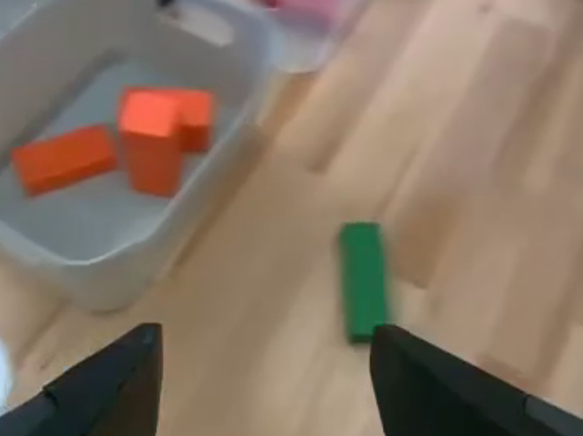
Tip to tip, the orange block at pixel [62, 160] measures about 6.1 cm.
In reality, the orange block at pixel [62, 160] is 3.3 cm wide.
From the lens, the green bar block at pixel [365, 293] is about 31.5 cm away.
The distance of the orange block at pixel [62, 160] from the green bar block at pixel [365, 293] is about 20.5 cm.
